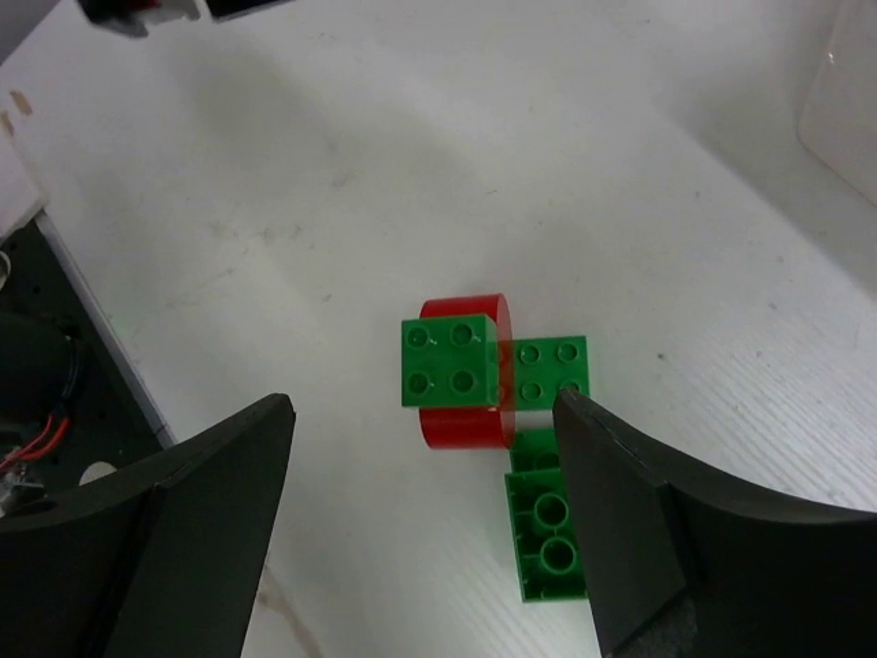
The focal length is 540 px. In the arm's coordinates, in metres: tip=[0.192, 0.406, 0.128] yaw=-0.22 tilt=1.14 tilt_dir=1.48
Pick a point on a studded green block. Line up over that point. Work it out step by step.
Studded green block: pixel (546, 549)
Where the gripper would land: (470, 420)
Error right in the picture: about 0.024 m
Error up in the picture: about -0.047 m
Picture right, in the arm's axes = (cos(yaw), sin(yaw)) = (cos(-0.22), sin(-0.22)) = (0.976, -0.218)
Picture up, in the arm's axes = (-sin(yaw), cos(yaw)) = (0.218, 0.976)
Move = error right * picture right + error up * picture up = 0.024 * (0.976, -0.218) + (-0.047) * (0.218, 0.976) = (0.013, -0.051) m
Goal = tip + move = (0.192, 0.406) + (0.013, -0.051) = (0.205, 0.355) m
Distance to move = sqrt(0.013^2 + (-0.051)^2) = 0.053 m
Lined up to begin with (within 0.02 m)? 0.053 >= 0.02, so no
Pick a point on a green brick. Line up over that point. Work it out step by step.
Green brick: pixel (448, 352)
Where the gripper would land: (470, 420)
Error right in the picture: about -0.002 m
Error up in the picture: about 0.022 m
Picture right, in the arm's axes = (cos(yaw), sin(yaw)) = (cos(-0.22), sin(-0.22)) = (0.976, -0.218)
Picture up, in the arm's axes = (-sin(yaw), cos(yaw)) = (0.218, 0.976)
Move = error right * picture right + error up * picture up = -0.002 * (0.976, -0.218) + 0.022 * (0.218, 0.976) = (0.003, 0.022) m
Goal = tip + move = (0.192, 0.406) + (0.003, 0.022) = (0.195, 0.428) m
Distance to move = sqrt(0.003^2 + 0.022^2) = 0.022 m
Lined up to begin with (within 0.02 m)? 0.022 >= 0.02, so no
